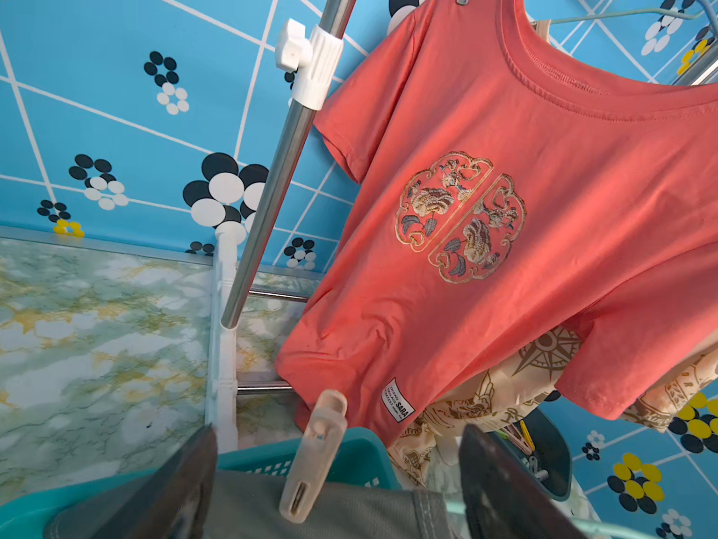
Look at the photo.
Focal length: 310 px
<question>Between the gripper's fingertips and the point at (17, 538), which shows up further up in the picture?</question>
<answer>the gripper's fingertips</answer>
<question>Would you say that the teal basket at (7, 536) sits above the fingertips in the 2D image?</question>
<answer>no</answer>
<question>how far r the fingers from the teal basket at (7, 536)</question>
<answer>11.4 inches</answer>
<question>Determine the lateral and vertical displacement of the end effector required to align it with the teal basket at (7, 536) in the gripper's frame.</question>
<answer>left by 8.9 inches / down by 6.7 inches</answer>
